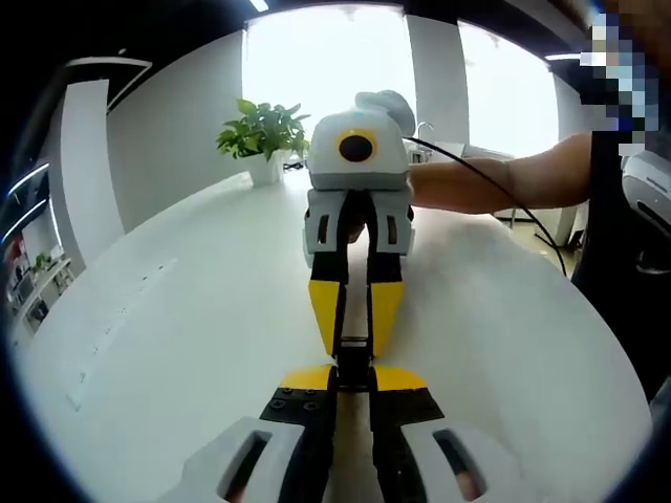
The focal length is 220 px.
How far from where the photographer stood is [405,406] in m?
0.068

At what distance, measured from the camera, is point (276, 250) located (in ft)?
0.944

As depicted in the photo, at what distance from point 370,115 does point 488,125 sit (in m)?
2.658

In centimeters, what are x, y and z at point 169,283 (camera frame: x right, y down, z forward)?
(-24.3, 2.8, 23.5)

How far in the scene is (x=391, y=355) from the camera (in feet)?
0.469

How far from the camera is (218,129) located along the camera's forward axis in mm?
1636

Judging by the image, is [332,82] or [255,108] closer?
[255,108]

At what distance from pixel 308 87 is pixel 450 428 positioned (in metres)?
2.402

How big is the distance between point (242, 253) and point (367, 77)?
88.52 inches

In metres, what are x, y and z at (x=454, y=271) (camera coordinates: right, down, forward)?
(0.119, 0.009, 0.222)

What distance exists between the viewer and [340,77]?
1.588 metres

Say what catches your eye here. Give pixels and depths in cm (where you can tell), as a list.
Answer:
- white worktop (157, 346)
- potted plant (262, 131): 62.6 cm
- forearm (453, 189): 27.2 cm
- black buckle (353, 354): 12.6 cm

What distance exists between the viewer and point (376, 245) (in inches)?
6.12

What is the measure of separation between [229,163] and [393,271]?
2.301 metres

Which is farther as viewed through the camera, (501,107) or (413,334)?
(501,107)

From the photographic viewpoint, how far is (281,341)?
6.28 inches

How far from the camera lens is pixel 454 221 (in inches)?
13.44

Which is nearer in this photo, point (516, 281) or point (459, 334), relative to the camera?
point (459, 334)
